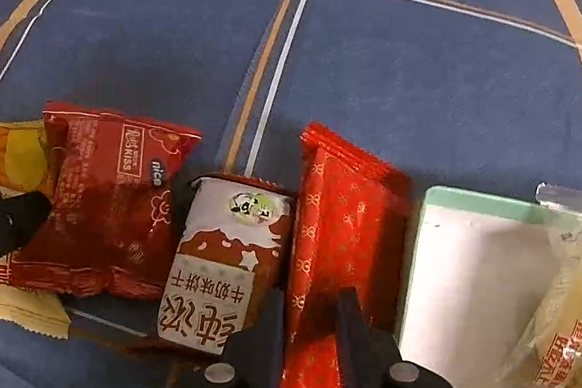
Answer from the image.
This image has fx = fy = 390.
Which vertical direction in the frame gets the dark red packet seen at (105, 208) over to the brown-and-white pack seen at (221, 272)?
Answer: Down
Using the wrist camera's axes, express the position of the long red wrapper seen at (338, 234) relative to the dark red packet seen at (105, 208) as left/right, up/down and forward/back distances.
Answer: 8.4 cm to the right, 0.9 cm down, 0.6 cm forward
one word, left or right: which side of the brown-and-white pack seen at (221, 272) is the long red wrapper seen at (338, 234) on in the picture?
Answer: Right
